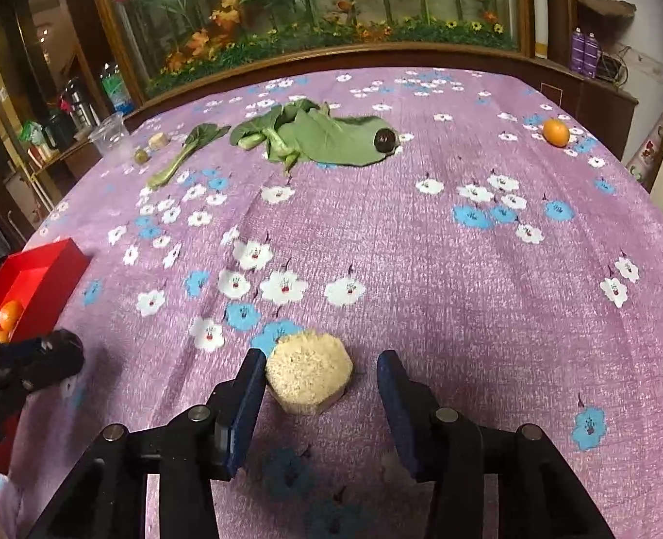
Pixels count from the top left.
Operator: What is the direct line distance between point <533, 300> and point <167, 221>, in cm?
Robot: about 27.7 cm
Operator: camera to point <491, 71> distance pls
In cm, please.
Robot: about 89.0 cm
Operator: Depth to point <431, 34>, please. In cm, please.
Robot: about 87.2 cm
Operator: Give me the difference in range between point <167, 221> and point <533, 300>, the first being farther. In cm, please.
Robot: about 10.0 cm
